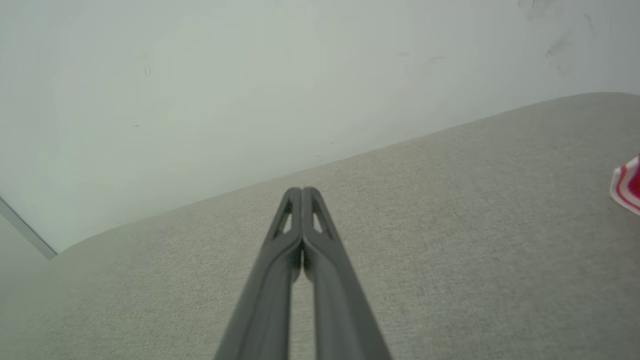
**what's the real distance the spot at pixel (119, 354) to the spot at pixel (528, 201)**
16.0 in

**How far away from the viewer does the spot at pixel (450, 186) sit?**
12.2 in

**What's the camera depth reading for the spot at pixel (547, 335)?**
6.8 in

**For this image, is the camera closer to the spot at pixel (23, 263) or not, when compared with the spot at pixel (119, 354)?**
no

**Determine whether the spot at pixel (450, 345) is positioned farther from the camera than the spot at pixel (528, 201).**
no

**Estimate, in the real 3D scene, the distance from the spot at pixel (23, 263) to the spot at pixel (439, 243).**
47.1 in

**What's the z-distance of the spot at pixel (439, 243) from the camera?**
9.9 in

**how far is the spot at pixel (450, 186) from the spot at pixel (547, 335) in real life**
6.4 in

